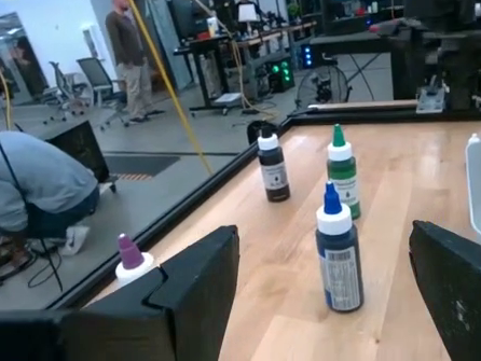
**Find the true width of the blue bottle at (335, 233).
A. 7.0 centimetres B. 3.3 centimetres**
B.

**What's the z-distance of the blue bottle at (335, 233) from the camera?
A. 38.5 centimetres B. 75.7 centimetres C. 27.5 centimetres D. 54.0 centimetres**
C.

